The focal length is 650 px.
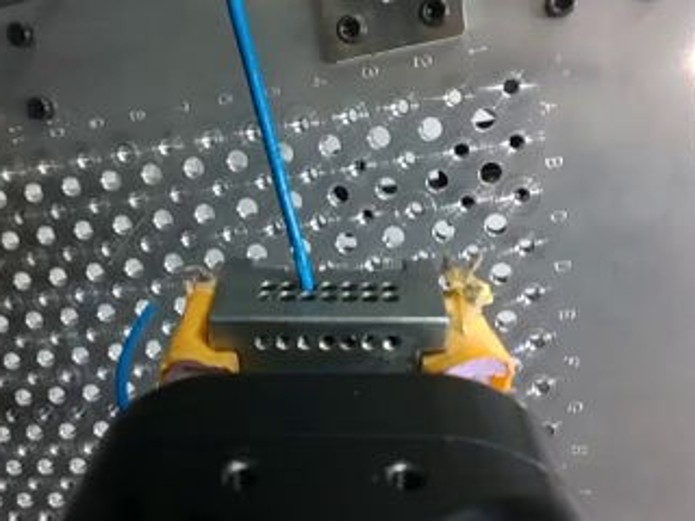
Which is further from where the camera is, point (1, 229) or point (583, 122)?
point (1, 229)

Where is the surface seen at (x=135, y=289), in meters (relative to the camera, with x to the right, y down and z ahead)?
(-0.098, 0.014, 0.298)

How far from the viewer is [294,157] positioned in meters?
0.265

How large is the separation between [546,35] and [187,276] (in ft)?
0.576

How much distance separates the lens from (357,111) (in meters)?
0.255

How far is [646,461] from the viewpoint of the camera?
27.1cm

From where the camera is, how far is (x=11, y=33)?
27.2 cm

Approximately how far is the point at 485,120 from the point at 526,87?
0.059ft

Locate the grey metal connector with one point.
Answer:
(324,315)

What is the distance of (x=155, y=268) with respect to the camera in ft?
0.958

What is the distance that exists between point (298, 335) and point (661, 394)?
0.663ft

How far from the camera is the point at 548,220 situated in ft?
0.827

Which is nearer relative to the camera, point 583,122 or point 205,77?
point 583,122

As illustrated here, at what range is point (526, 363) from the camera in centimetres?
27.0

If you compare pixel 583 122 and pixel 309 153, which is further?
pixel 309 153

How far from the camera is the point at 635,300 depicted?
0.254 metres

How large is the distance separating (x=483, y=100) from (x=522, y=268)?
0.218 feet

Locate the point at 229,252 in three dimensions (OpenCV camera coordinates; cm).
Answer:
(-5.2, -0.3, 28.3)
